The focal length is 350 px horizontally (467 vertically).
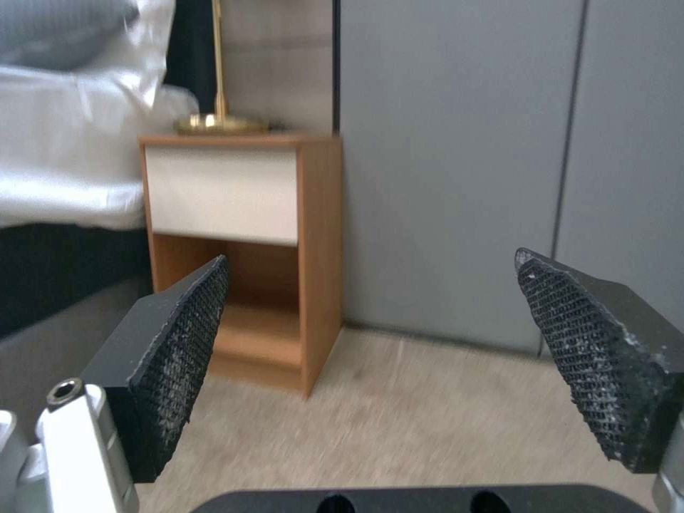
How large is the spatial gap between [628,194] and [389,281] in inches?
22.39

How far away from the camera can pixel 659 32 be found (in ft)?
2.346

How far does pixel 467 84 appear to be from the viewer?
2.714 ft

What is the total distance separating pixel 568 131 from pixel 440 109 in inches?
11.42

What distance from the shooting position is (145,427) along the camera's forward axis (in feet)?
0.257

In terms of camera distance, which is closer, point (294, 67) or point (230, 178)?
point (230, 178)

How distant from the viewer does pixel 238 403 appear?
738 mm

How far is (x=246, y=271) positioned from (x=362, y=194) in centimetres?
42.7

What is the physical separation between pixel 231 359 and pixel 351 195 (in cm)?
44.1

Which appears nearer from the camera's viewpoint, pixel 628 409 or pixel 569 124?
pixel 628 409

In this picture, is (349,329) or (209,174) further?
(349,329)

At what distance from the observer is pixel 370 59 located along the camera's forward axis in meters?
0.875

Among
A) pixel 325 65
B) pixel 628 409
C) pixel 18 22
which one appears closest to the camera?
pixel 628 409

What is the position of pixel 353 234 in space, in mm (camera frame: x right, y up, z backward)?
(28, 45, -962)

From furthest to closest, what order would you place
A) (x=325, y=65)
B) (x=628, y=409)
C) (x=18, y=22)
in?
1. (x=325, y=65)
2. (x=18, y=22)
3. (x=628, y=409)

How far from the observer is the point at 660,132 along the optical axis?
0.739 m

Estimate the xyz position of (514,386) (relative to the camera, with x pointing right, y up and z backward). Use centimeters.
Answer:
(39.5, -22.7, -79.6)

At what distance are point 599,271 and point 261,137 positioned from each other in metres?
0.810

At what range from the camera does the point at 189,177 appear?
2.438 feet

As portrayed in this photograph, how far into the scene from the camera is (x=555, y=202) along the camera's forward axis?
818mm

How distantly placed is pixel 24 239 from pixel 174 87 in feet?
1.464

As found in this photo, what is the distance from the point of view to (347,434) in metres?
0.665

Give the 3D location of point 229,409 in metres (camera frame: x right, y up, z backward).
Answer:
(-0.240, -0.243, -0.726)
